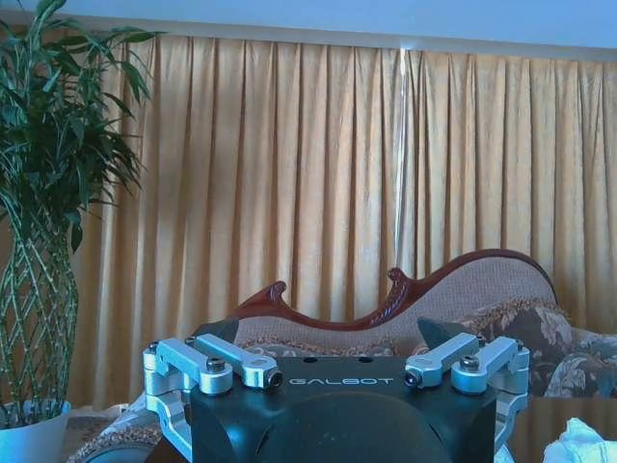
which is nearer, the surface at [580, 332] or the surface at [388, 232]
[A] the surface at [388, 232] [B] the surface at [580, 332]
B
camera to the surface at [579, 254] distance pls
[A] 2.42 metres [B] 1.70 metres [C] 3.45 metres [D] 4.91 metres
A
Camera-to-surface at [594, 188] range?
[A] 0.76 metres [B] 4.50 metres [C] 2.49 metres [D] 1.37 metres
C
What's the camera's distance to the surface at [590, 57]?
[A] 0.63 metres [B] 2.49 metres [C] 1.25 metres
B
